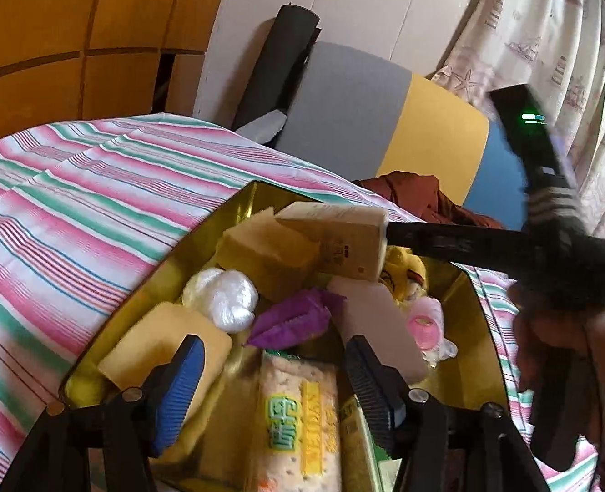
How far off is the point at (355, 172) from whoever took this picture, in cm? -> Close to 98.7 cm.
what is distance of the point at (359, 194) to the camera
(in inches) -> The point at (359, 194) sits about 18.6 in away.
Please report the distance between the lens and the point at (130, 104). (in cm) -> Roughly 71.7 cm from the viewpoint.
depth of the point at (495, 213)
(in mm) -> Looks like 987 mm.
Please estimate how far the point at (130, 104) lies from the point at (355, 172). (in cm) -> They're about 82.8 cm apart.
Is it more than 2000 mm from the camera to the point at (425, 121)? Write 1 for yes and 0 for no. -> 0
